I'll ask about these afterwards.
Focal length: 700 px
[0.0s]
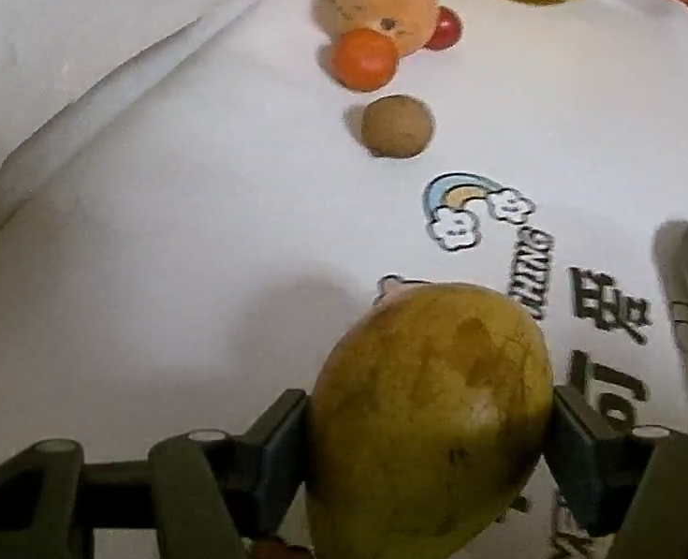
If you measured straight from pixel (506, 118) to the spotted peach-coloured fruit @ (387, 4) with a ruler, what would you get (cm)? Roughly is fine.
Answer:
8 centimetres
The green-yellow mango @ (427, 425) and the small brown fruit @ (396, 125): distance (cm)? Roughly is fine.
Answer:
18 centimetres
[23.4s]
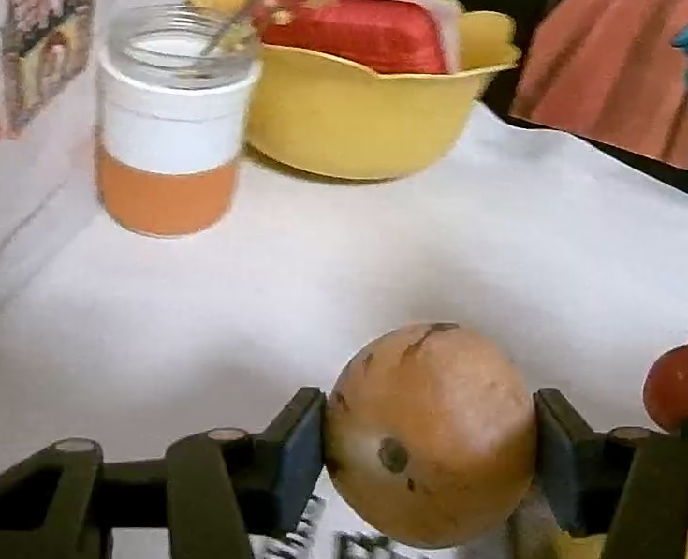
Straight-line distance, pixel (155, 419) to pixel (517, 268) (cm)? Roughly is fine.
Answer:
24 centimetres
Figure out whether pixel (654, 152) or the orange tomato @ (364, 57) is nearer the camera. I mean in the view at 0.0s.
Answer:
The orange tomato @ (364, 57)
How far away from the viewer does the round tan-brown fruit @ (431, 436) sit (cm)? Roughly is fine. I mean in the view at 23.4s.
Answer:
13 centimetres
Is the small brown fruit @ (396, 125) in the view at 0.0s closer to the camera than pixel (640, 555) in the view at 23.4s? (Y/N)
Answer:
N
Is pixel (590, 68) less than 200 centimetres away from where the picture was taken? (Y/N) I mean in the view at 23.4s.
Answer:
Y
